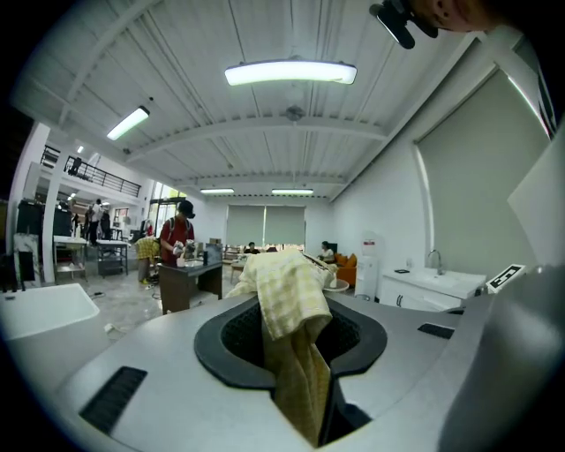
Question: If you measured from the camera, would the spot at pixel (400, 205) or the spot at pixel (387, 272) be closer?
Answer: the spot at pixel (387, 272)

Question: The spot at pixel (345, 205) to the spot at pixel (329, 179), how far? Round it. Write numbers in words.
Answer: three feet

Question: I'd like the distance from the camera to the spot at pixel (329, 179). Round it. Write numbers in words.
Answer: eleven feet

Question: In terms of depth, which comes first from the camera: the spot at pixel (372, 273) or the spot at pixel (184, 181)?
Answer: the spot at pixel (372, 273)

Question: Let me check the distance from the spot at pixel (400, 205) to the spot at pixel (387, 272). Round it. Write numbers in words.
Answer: three feet

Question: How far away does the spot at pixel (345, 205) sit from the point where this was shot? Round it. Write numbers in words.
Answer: twelve feet

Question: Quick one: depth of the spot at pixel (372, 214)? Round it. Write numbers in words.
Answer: eight feet

